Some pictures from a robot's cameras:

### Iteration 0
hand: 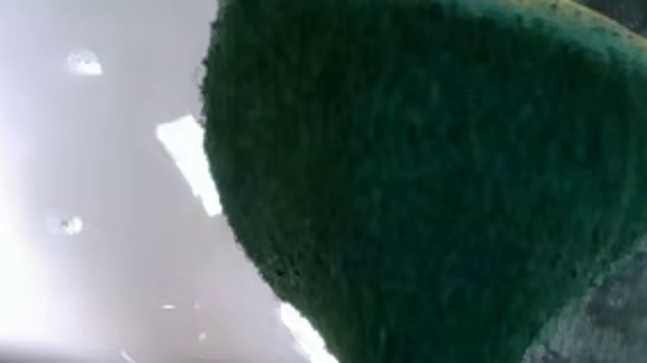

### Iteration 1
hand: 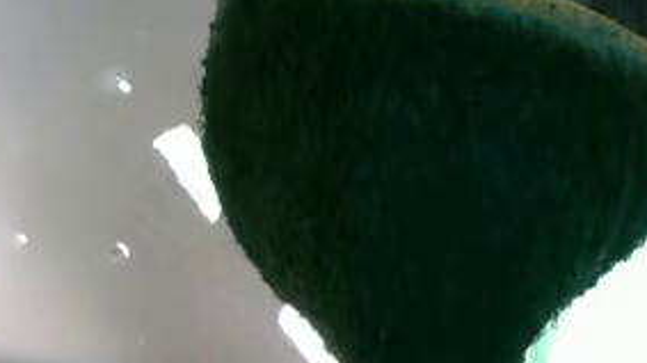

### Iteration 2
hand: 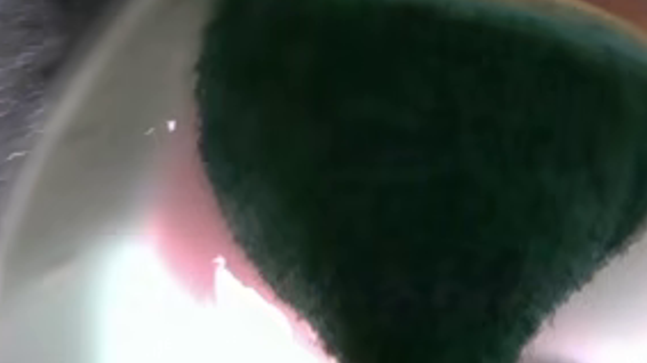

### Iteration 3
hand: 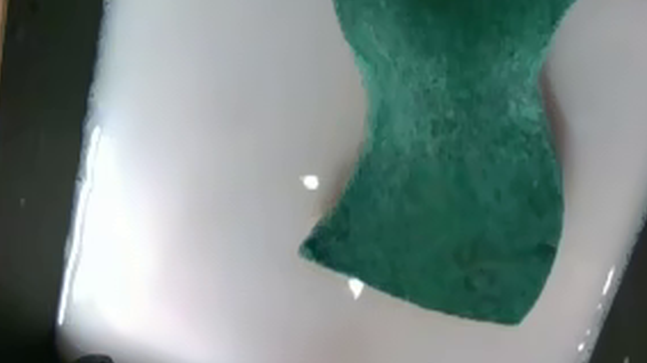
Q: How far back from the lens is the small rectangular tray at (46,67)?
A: Roughly 21.2 centimeters
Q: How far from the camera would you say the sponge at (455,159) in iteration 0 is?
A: Roughly 6.6 centimeters
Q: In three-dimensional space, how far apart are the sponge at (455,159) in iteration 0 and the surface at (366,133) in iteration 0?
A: Roughly 0.8 centimeters
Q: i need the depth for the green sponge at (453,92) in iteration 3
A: Roughly 18.8 centimeters
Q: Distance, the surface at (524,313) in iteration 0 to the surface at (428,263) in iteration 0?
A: Roughly 1.1 centimeters
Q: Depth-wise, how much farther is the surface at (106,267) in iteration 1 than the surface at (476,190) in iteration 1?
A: Roughly 18.7 centimeters
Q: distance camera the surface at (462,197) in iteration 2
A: Roughly 7.1 centimeters
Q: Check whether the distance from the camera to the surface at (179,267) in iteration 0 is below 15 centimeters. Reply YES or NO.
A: NO
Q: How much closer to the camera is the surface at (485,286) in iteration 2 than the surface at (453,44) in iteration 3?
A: 11.2 centimeters
